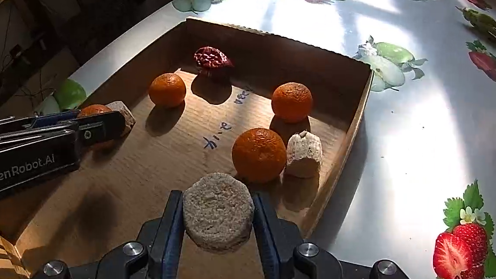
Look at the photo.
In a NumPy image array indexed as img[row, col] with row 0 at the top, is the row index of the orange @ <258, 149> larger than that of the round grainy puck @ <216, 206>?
No
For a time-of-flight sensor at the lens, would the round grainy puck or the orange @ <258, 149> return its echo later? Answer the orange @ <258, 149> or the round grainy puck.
The orange
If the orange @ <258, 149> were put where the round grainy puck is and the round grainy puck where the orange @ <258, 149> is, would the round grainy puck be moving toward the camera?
No
